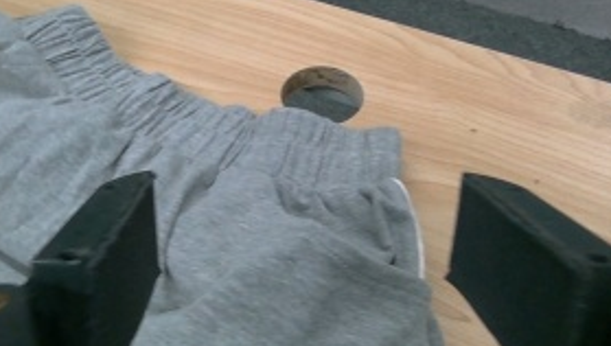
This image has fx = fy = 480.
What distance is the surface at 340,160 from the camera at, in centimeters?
Estimated at 23.5 centimeters.
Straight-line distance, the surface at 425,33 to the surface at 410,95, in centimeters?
~6.0 centimeters
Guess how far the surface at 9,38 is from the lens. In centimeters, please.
Depth: 25.7 centimeters.
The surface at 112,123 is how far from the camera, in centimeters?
About 23.6 centimeters from the camera.
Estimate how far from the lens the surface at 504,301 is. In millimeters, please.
85 millimeters or so.
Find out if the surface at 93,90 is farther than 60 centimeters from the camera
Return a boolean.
false
